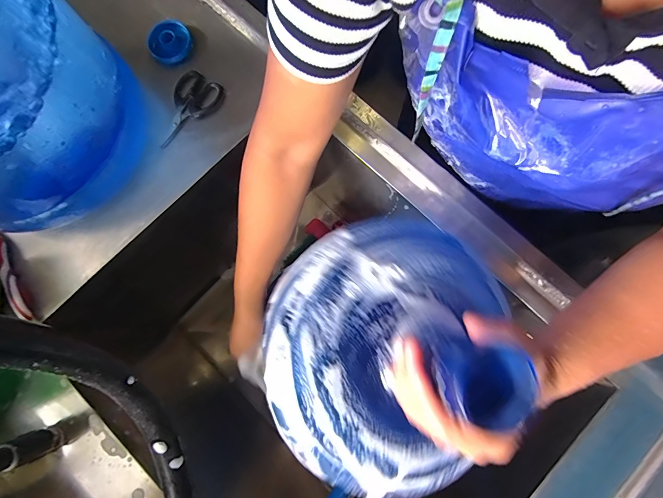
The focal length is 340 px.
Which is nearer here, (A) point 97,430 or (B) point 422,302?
(B) point 422,302

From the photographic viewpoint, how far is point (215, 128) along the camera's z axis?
1.452ft

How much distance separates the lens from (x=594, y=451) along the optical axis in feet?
1.31

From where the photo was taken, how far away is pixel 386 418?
0.28 metres

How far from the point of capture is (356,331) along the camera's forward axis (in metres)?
0.28

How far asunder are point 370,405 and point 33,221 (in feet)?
1.29

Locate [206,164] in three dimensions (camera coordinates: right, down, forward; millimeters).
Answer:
(-157, -106, 431)

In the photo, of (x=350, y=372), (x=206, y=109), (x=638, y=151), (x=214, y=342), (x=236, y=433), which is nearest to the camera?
(x=638, y=151)

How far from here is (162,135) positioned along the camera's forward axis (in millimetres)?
434

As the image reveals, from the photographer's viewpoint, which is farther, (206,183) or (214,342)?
(214,342)

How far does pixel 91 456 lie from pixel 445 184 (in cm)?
51.0

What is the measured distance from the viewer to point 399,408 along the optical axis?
11.14 inches

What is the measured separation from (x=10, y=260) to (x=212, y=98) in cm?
31.2

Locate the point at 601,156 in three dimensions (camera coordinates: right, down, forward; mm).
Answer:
(167, -57, 212)

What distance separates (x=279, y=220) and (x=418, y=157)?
0.19 metres

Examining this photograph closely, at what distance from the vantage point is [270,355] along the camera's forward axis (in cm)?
29.9

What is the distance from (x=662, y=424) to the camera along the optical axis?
373 millimetres

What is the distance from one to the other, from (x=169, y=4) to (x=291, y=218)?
0.36m

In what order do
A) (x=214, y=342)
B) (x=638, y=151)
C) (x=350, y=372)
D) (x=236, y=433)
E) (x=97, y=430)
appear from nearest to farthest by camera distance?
1. (x=638, y=151)
2. (x=350, y=372)
3. (x=97, y=430)
4. (x=214, y=342)
5. (x=236, y=433)

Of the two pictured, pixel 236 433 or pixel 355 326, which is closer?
pixel 355 326

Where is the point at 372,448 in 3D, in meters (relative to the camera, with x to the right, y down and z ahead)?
(0.033, 0.161, 0.276)

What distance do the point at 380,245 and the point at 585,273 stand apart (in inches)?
20.31

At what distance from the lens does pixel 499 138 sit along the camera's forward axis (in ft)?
0.79
